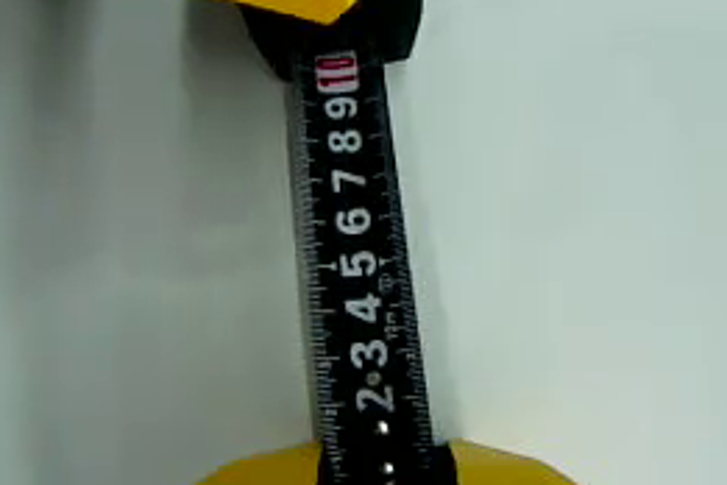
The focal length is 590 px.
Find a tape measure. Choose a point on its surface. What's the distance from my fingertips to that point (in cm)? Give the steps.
Where the fingertips would meet: at (409, 438), depth ≈ 12.5 cm
Tape measure: at (374, 427), depth ≈ 11.1 cm
Forward = object depth - fingertip depth = 11.1 - 12.5 = -1.4 cm
Right of the fingertips ≈ -0.7 cm
Down from the fingertips ≈ -0.9 cm
Total distance = sqrt(forward^2 + right^2 + down^2) = sqrt((-1.4)^2 + (-0.7)^2 + (-0.9)^2) = 1.8 cm
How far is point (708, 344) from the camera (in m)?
0.128
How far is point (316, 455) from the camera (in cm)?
9.8
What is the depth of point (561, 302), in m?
0.135
